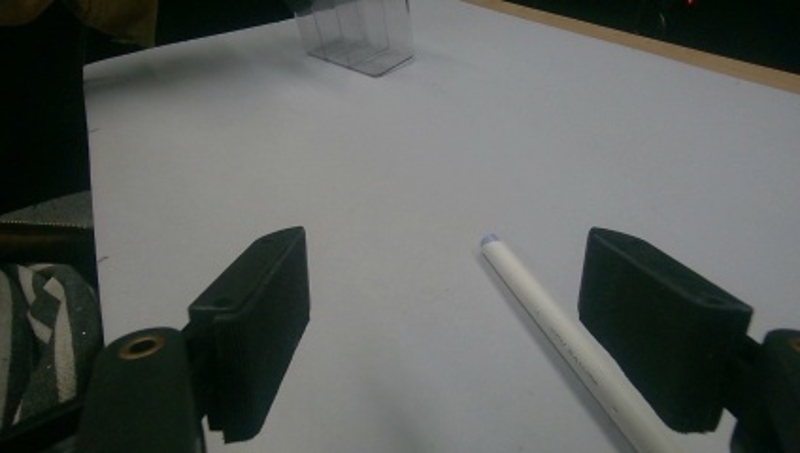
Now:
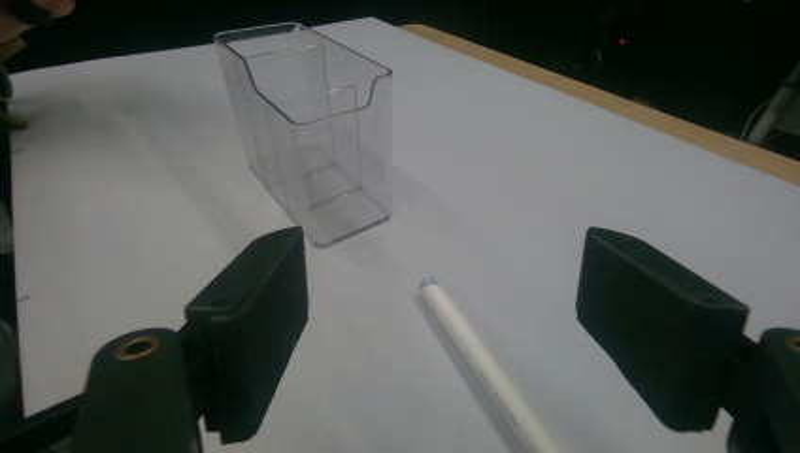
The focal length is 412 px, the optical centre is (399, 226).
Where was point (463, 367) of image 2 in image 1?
[530, 324]
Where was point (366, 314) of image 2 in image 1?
[426, 272]
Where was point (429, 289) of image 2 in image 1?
[491, 246]
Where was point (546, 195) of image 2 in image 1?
[614, 151]
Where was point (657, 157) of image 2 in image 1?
[745, 107]
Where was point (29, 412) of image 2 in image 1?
hidden
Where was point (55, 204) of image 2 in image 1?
[125, 176]
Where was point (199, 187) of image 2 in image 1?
[254, 156]
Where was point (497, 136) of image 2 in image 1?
[556, 95]
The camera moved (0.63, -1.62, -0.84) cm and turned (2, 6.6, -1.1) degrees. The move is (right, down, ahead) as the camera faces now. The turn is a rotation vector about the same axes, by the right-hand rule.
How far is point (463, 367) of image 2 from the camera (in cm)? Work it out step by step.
Match in image 1: (530, 324)
Lens distortion: small
Corrected for the turn = (530, 324) rotated by (-2, -6.6, 1.1) degrees = (478, 338)
Disparity in y = 338 - 367 = -29 px
Pixels from centre = 338 - 226 = 112 px
Depth = (focal length * move down - pixels from centre * move ahead) / disparity = (412 * (-1.62) - 112 * (-0.84)) / (-29) = (-667.44 - (-94.08)) / (-29) = -573.36 / (-29) = 19.8 cm
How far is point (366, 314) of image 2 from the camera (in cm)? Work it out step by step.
Match in image 1: (426, 272)
Lens distortion: small
Corrected for the turn = (426, 272) rotated by (-2, -6.6, 1.1) degrees = (377, 287)
Disparity in y = 287 - 314 = -27 px
Pixels from centre = 287 - 226 = 61 px
Depth = (focal length * move down - pixels from centre * move ahead) / disparity = (412 * (-1.62) - 61 * (-0.84)) / (-27) = (-667.44 - (-51.24)) / (-27) = -616.2 / (-27) = 22.8 cm
